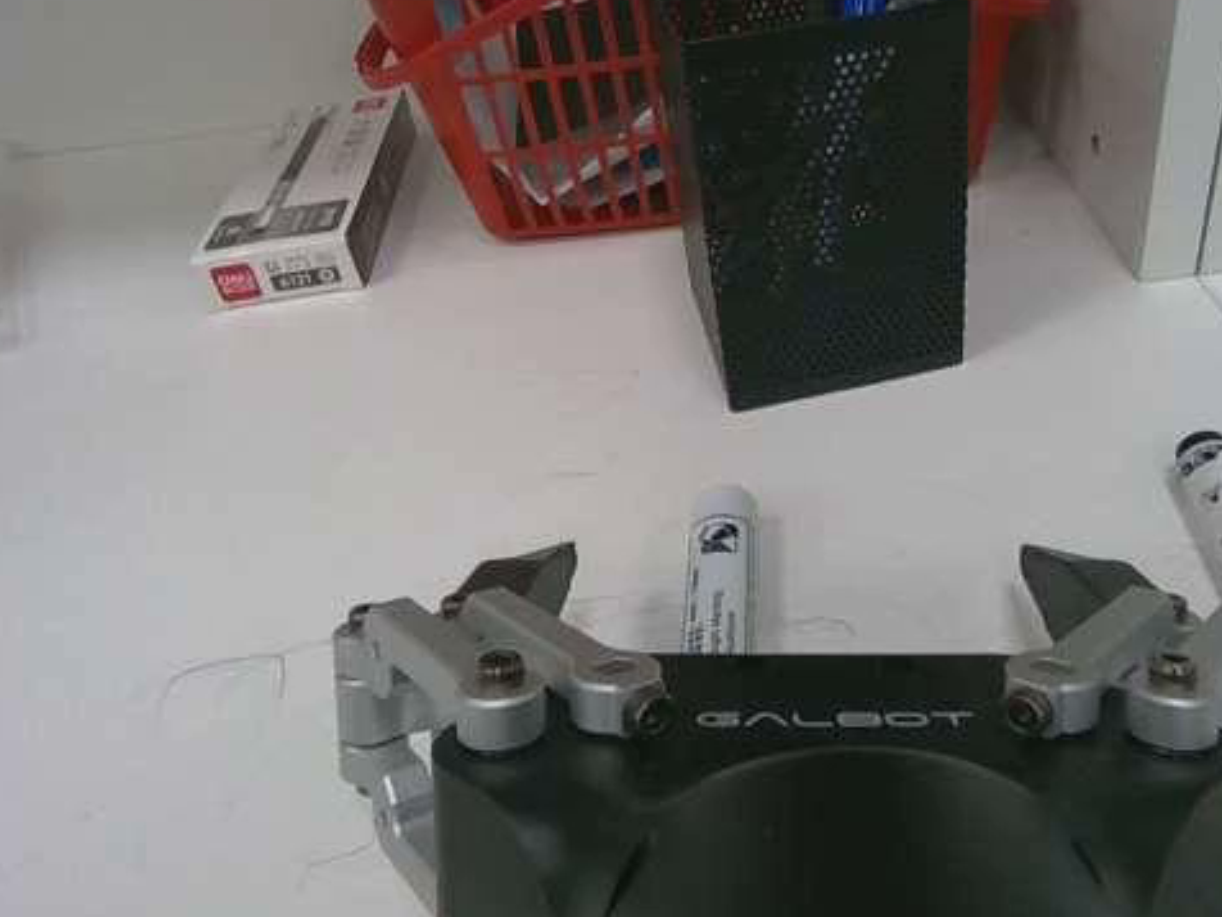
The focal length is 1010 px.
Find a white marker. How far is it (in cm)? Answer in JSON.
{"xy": [714, 568], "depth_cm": 22.8}
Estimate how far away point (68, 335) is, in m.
0.369
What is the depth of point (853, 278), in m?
0.271
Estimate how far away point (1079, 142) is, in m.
0.365
